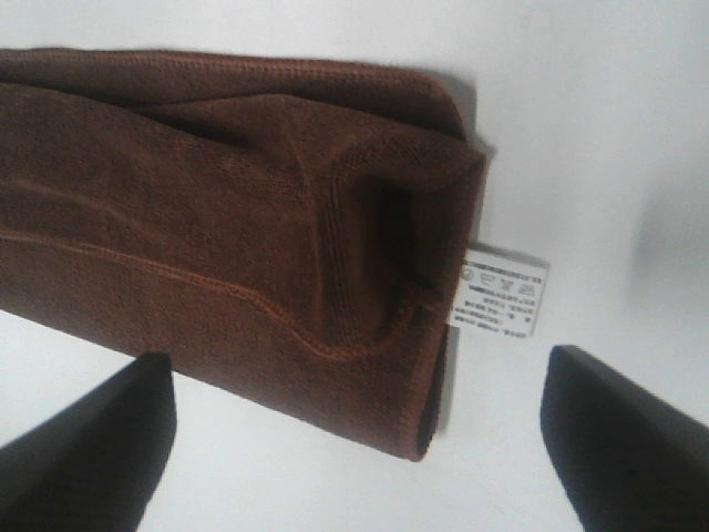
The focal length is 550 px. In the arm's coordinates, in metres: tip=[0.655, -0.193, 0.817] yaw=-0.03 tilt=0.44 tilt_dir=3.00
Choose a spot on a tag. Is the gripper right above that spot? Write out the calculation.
Tag: at (497, 290)
Going straight down, the gripper lands at: (436, 288)
Error right in the image ~ 0.018 m
Error up in the image ~ 0.001 m
Image right, in the arm's axes = (cos(yaw), sin(yaw)) = (cos(-0.03), sin(-0.03)) = (1.000, -0.030)
Image up, in the arm's axes = (-sin(yaw), cos(yaw)) = (0.030, 1.000)
Move = error right * image right + error up * image up = 0.018 * (1.000, -0.030) + 0.001 * (0.030, 1.000) = (0.018, 0.000) m
New position = tip + move = (0.655, -0.193) + (0.018, 0.000) = (0.673, -0.193) m
Length of the move = sqrt(0.018**2 + 0.000**2) = 0.018 m
Lined up (within 0.02 m)? 0.018 < 0.02, so yes
